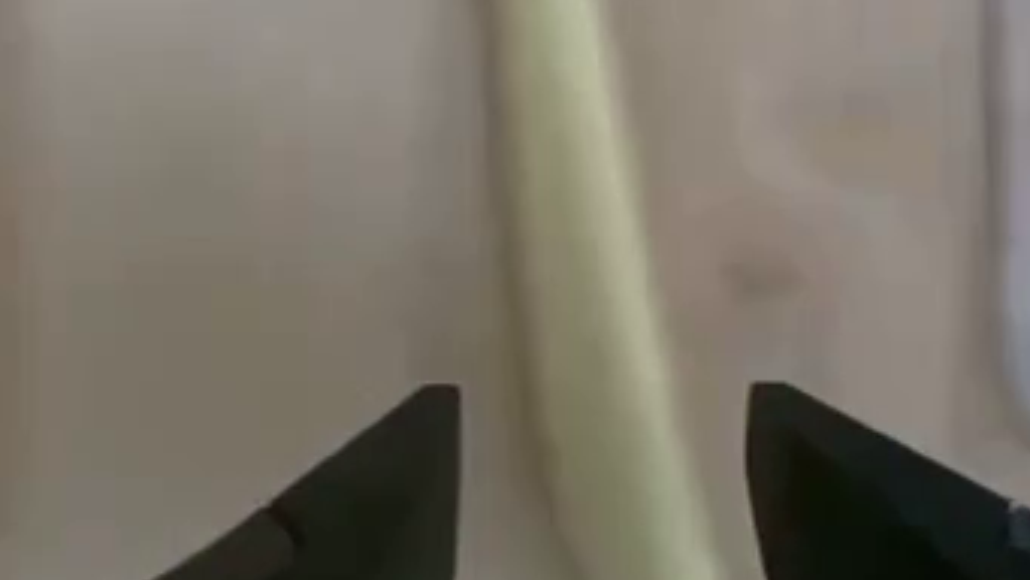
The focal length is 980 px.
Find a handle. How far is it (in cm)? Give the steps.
Pixel: (593, 339)
Endpoints: (516, 252), (640, 226)
Size in pixels = √((640 - 516)² + (252 - 226)²) = 127 px
Real size ≈ 1.8 cm
Distance from the camera = focal length · real size / size in pixels = 980 · 1.8 / 127 = 13.9 cm
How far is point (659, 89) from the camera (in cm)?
14.9
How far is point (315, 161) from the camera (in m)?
0.131
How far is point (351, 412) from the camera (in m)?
0.135
